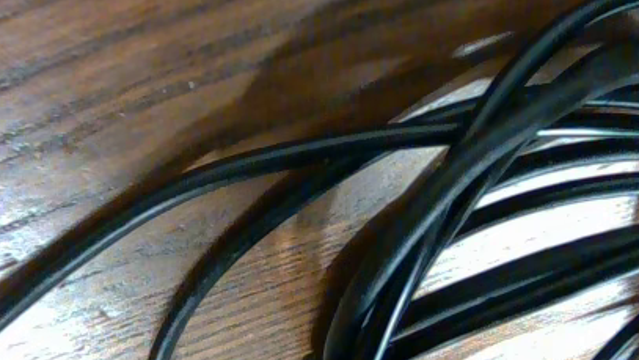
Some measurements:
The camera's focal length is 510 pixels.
The camera is separated from point (423,126) by 0.071 metres.
Along the camera's viewing axis, point (46,307) is 0.077 metres out.
Ranking point (531,77) and point (297,332) by depth, the farther comes out as point (297,332).
The z-distance from the camera to point (349,346) is 0.080 metres.
Point (522,224) has a depth from the camera of 0.090 metres.
Measured from the camera, point (143,47) is 0.061 metres away.
The distance from point (143,47) to point (349,346) is 0.052 metres.
